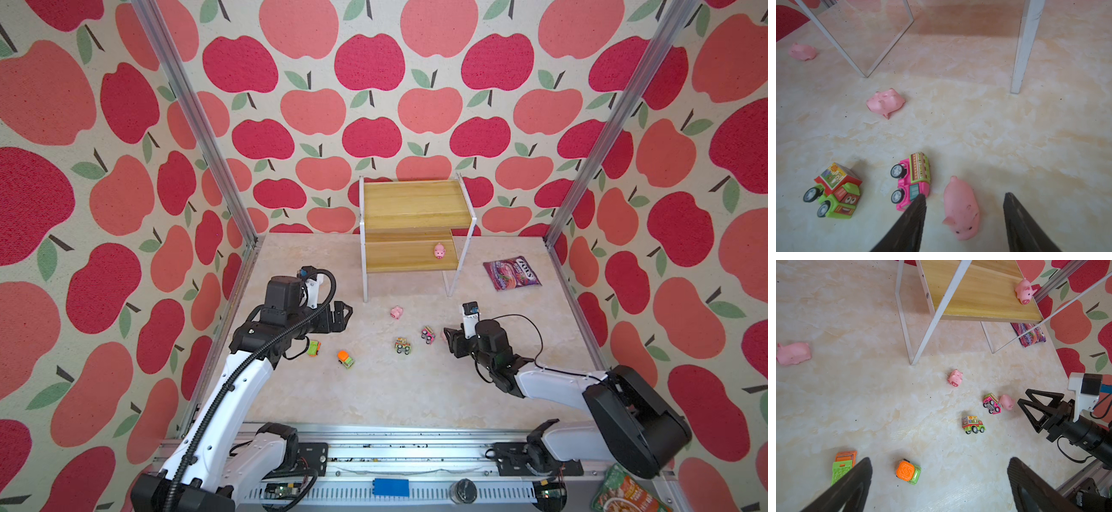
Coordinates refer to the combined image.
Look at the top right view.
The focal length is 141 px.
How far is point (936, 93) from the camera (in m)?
0.23
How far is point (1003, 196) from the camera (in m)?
0.15
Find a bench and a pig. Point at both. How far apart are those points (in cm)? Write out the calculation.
Bench: at (1026, 42), depth ~ 14.6 cm
Pig: at (961, 209), depth ~ 12.9 cm
Difference across the image ~ 16.6 cm
Depth difference = 14.6 - 12.9 = 1.7 cm
Straight-line distance = sqrt(difference across the image**2 + depth difference**2) = sqrt(16.6**2 + 1.7**2) = 16.7 cm
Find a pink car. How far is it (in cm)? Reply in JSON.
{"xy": [911, 181], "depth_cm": 14.0}
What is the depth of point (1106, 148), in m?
0.16
